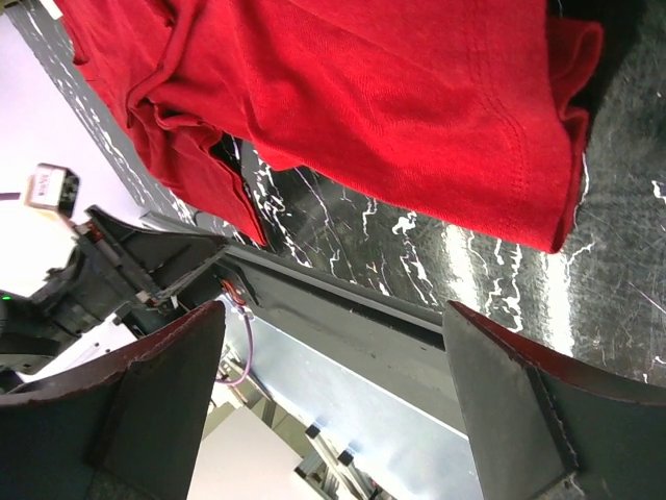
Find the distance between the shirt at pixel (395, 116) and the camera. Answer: 7.8 in
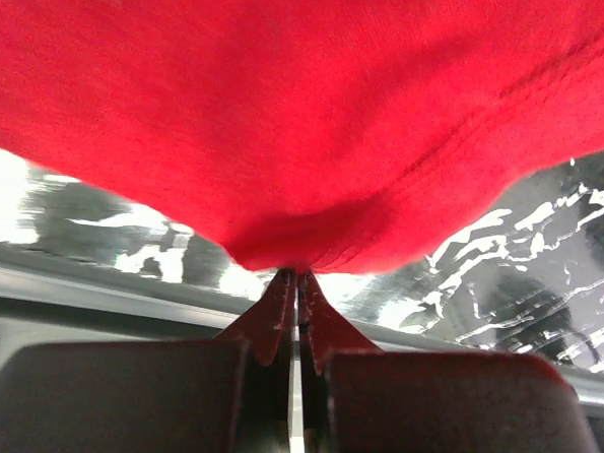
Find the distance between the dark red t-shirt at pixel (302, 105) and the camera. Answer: 3.9 in
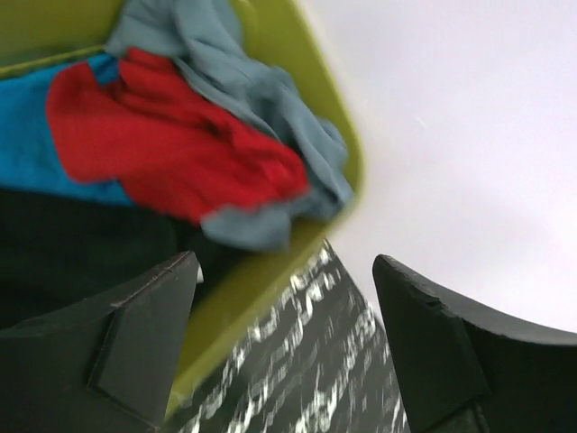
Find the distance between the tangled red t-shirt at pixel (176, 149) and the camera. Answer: 11.2 in
